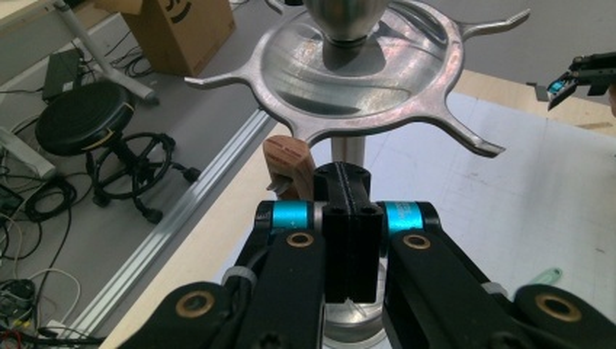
Measured in 3D, the distance from the point at [596, 262] to the point at [587, 220] is 3 inches.
The direct distance between the point at [436, 115] and the point at [175, 102] works out to 68 inches.
The Euclidean distance from the point at [177, 96] to the point at [410, 275] measures 71 inches.
The point at [587, 220] sits 19 inches from the camera.
The nearer to the camera, of the point at [436, 115] and the point at [103, 208], is the point at [436, 115].
Seen from the camera, the point at [175, 102] lies at a depth of 64 inches.
